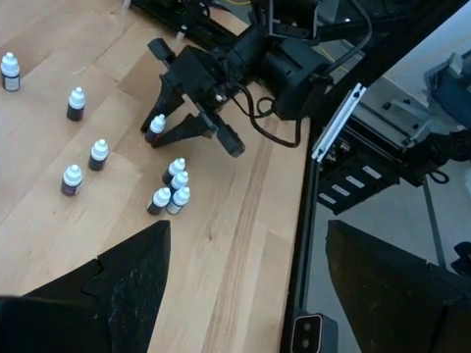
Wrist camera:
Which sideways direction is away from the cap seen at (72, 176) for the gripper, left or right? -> right
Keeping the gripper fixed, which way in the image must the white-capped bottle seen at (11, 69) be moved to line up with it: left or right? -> right
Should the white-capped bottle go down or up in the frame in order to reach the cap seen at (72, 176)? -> down
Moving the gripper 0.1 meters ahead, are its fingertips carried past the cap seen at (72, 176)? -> no
